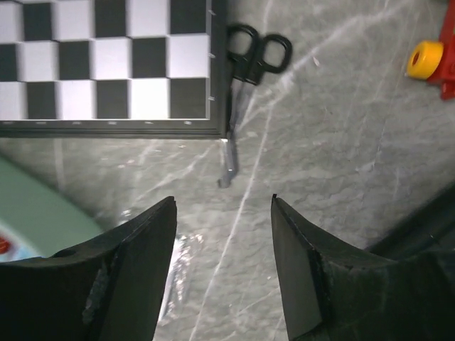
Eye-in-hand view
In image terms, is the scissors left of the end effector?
No
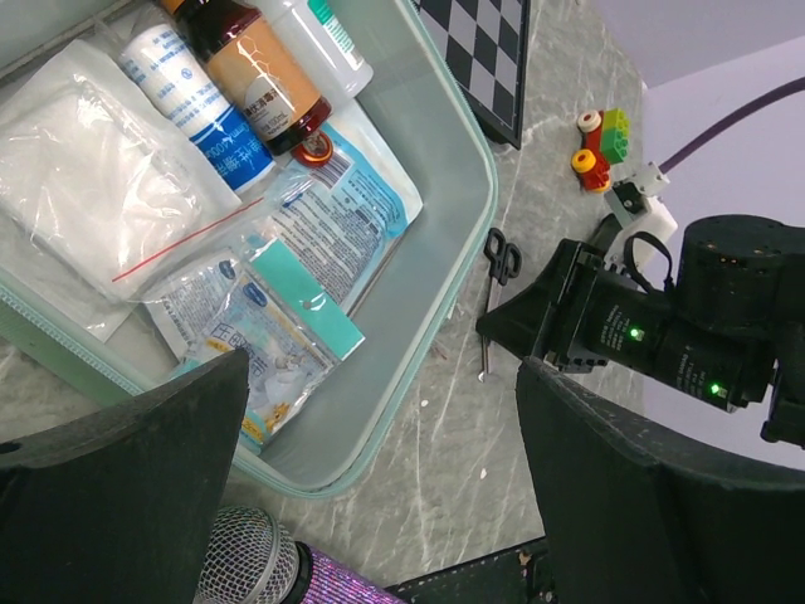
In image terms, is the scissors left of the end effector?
No
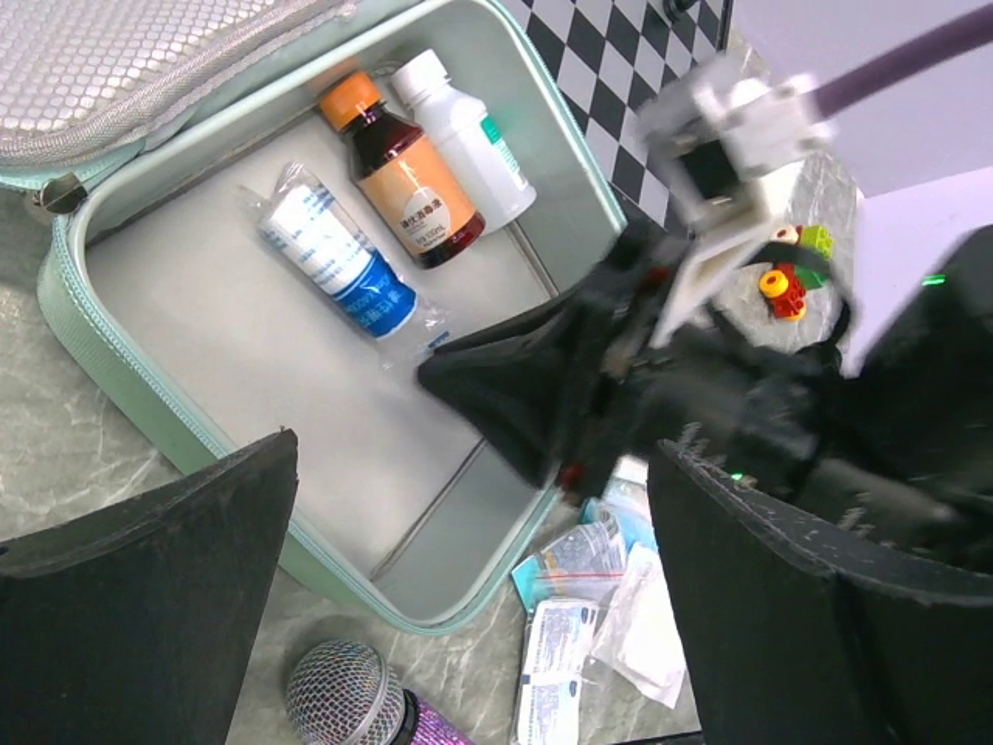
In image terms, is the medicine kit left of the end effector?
Yes
